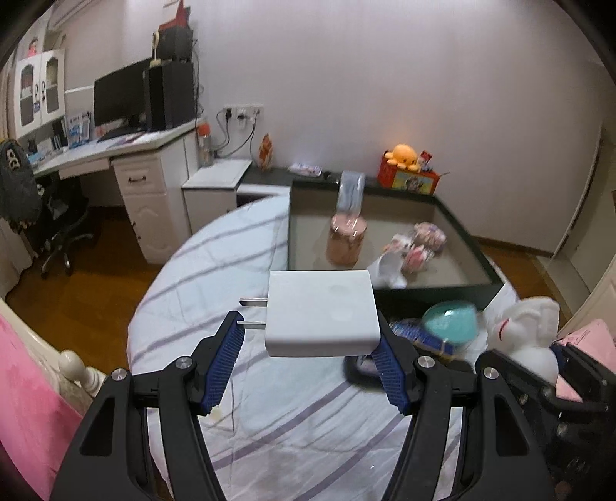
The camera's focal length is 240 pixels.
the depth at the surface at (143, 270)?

118.6 centimetres.

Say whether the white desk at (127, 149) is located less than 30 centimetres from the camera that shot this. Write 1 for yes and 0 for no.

0

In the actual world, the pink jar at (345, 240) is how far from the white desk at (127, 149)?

107.6 centimetres.

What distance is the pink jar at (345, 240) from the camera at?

28.4 centimetres.

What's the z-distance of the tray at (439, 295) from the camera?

22.1 centimetres.

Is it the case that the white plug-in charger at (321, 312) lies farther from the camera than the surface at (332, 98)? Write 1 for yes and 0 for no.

0

